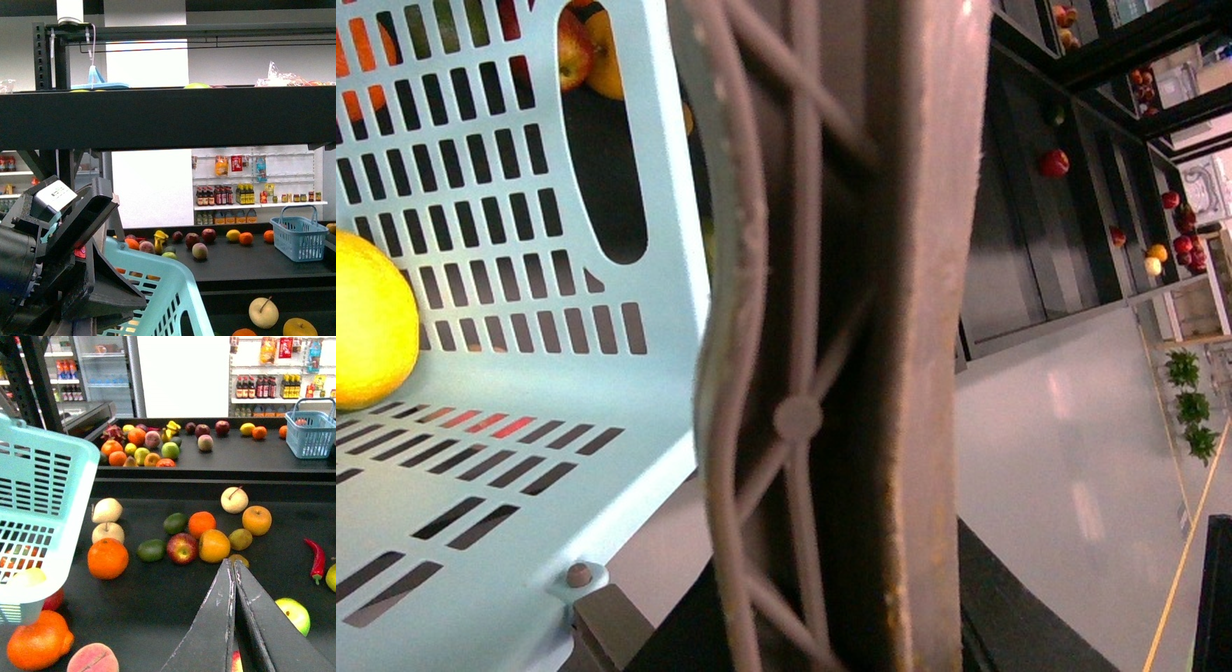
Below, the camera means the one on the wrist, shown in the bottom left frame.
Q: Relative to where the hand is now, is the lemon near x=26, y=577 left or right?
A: Left
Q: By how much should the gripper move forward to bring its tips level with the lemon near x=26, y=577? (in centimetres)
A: 24.1 cm
